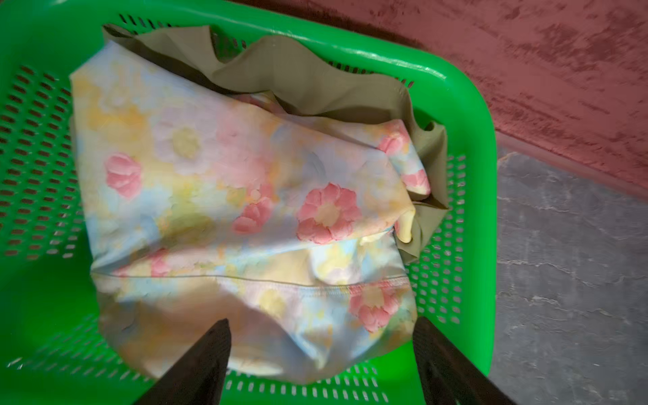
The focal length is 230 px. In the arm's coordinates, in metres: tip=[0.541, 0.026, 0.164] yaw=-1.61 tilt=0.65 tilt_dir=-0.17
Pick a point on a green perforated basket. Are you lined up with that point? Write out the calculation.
Green perforated basket: at (59, 366)
Going straight down, the gripper lands at: (308, 291)
Gap right in the picture ≈ -0.153 m
Gap up in the picture ≈ -0.033 m
Picture right, in the arm's axes = (cos(yaw), sin(yaw)) = (cos(-1.61), sin(-1.61)) = (-0.039, -0.999)
Picture up, in the arm's axes = (-sin(yaw), cos(yaw)) = (0.999, -0.039)
Move = gap right × picture right + gap up × picture up = -0.153 × (-0.039, -0.999) + (-0.033) × (0.999, -0.039) = (-0.027, 0.154) m
Target = tip + move = (0.541, 0.026) + (-0.027, 0.154) = (0.514, 0.180) m
Length of the move = √((-0.027)² + 0.154²) = 0.156 m
Lined up (within 0.02 m)? 0.156 ≥ 0.02, so no
